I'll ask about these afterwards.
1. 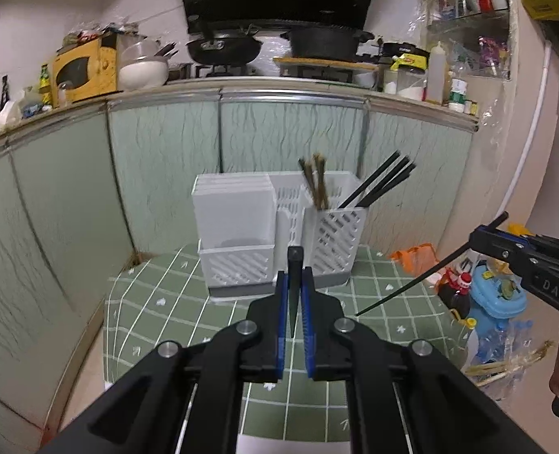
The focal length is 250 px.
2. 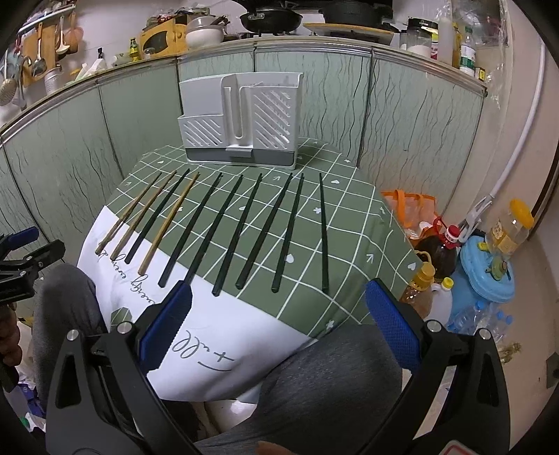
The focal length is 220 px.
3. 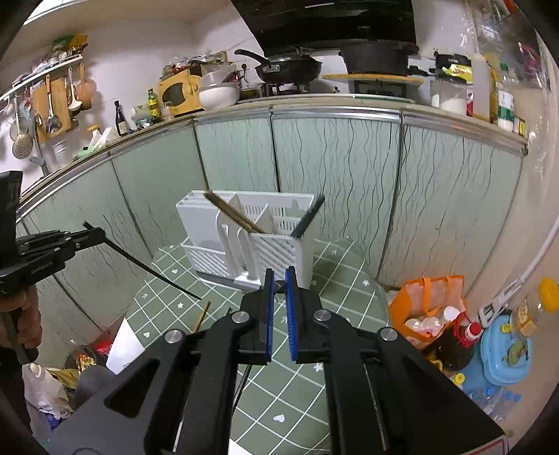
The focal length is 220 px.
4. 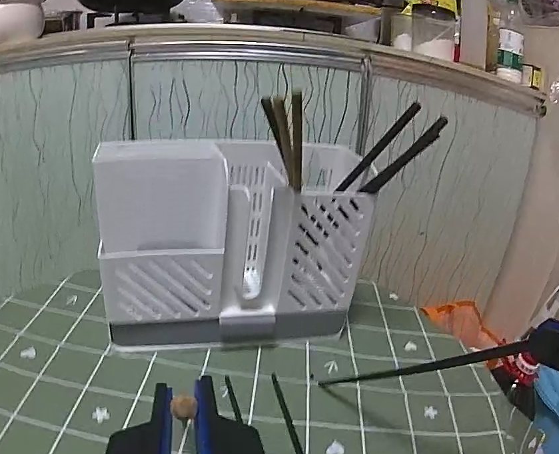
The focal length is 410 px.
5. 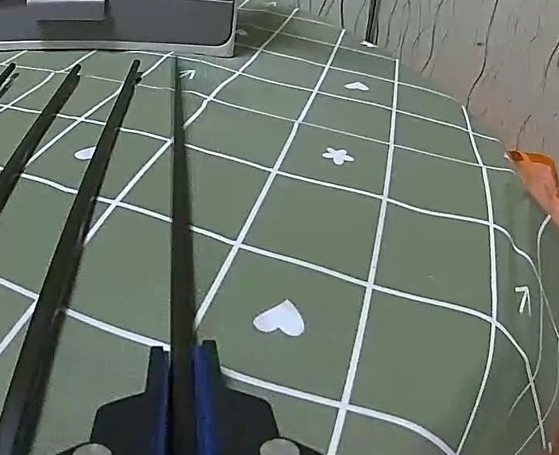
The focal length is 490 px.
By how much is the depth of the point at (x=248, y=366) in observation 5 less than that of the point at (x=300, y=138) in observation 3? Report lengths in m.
0.556 metres

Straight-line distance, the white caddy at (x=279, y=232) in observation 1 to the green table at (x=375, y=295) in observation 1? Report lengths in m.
0.213 metres

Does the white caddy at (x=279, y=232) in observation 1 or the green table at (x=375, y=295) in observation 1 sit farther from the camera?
the green table

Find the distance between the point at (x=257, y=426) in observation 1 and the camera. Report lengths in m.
0.219 metres

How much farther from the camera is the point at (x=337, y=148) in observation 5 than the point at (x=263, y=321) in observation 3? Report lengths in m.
0.150 metres

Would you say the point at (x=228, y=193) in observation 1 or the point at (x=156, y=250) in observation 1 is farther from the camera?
the point at (x=156, y=250) in observation 1

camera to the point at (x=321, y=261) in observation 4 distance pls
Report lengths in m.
0.365 metres

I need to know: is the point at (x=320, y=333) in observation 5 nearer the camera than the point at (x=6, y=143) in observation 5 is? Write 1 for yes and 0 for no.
1

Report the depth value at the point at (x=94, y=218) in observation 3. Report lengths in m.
0.601 metres

